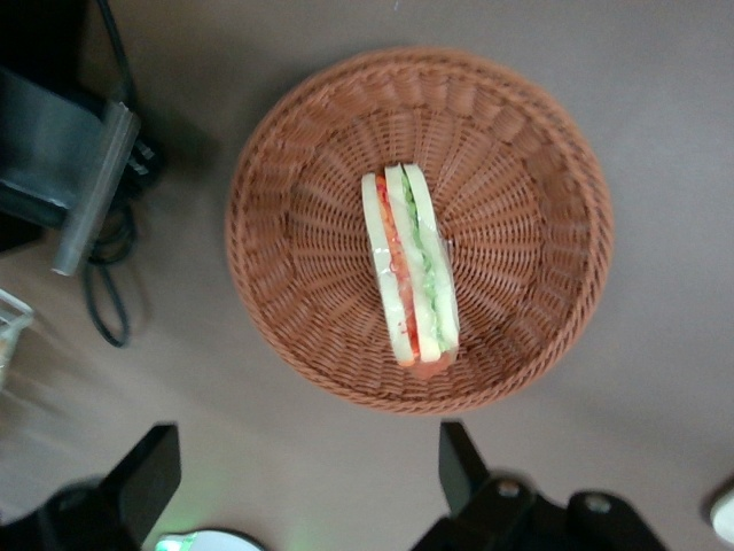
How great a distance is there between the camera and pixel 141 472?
114mm

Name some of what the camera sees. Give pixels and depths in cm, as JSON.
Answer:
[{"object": "sandwich", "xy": [412, 265], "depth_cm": 31.6}, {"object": "basket", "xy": [540, 173], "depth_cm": 33.9}]

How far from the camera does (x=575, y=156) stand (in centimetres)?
30.8

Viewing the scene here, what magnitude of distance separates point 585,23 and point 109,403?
1.963 ft

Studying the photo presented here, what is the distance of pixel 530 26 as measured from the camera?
320mm

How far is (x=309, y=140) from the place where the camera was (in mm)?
349

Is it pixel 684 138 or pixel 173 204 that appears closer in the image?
pixel 684 138

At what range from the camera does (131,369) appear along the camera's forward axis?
494 mm

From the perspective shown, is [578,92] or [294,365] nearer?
[578,92]

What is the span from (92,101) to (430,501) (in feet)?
1.670

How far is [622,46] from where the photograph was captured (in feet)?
1.040

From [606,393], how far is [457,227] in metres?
0.221

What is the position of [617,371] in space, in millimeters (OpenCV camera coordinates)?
(231, 84, 414)

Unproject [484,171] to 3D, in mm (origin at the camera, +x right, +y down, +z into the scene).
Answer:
(91, -88, 355)

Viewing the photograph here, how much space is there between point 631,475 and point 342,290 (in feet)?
1.161

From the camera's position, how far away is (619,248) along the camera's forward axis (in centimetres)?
37.1

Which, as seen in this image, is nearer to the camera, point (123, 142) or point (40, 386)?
point (123, 142)

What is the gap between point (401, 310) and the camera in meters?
0.314
